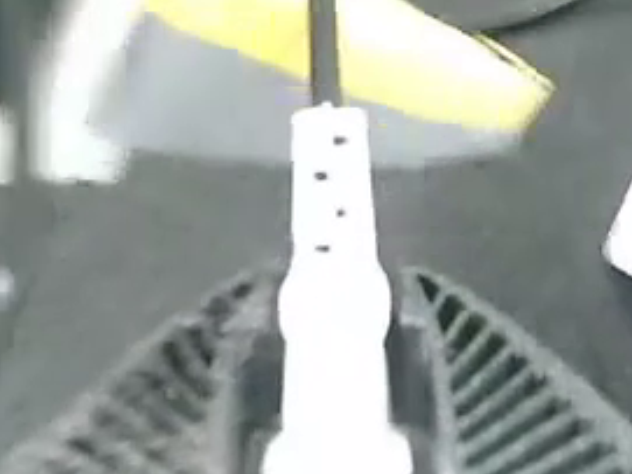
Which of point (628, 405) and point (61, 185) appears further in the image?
point (61, 185)

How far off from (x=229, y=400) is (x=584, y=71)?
0.208 metres

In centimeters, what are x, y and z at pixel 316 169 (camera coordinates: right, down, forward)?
(0.0, -0.8, 12.1)

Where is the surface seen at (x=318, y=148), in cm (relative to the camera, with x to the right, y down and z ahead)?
(0.0, -1.0, 12.2)

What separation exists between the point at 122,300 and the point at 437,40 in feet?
0.442

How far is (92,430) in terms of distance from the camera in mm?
101

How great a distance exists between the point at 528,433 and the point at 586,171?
0.183 meters

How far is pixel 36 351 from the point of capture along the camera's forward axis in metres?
0.256

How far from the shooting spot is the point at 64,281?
265mm

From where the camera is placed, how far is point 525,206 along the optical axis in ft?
0.875

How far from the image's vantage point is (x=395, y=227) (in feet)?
0.873

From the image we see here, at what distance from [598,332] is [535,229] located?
31 millimetres

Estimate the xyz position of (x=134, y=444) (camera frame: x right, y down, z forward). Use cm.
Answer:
(-1.6, 1.9, 10.0)

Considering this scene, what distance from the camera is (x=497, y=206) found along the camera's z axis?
26.7cm

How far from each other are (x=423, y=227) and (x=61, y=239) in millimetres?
90

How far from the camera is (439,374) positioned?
10.9 centimetres

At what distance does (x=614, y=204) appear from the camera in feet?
0.871

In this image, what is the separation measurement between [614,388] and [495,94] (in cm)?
11.3

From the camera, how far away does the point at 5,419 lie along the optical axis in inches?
9.81
